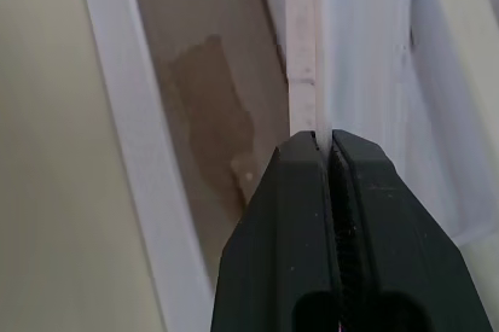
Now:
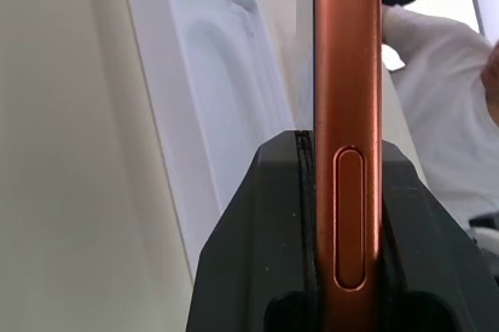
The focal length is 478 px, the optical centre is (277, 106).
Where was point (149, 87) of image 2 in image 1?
[100, 53]
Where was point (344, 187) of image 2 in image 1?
moved
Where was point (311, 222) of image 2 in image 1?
on the gripper
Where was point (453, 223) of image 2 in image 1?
on the gripper
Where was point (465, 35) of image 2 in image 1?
out of view
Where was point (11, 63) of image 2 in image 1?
out of view
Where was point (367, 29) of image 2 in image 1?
moved
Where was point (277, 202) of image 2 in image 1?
on the gripper
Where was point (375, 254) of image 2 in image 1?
on the gripper
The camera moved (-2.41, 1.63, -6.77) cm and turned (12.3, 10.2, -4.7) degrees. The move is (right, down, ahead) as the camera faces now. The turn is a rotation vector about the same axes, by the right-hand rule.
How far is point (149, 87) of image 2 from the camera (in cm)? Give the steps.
Match in image 1: (100, 53)
Lens distortion: small
Without the rotation = (100, 53) rotated by (-12.3, -10.2, 4.7) degrees = (-3, 137)
Disparity in x = -3 - 149 = -152 px
Pixels from centre = -3 - 277 = -280 px
Depth = (focal length * move right - pixels from centre * move ahead) / disparity = (478 * (-2.41) - (-280) * (-6.77)) / (-152) = (-1151.98 - 1895.6) / (-152) = -3047.58 / (-152) = 20.0 cm
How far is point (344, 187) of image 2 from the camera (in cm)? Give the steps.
Match in image 1: it moved, so can't triangulate
Depth by eye ≈ 6.3 cm
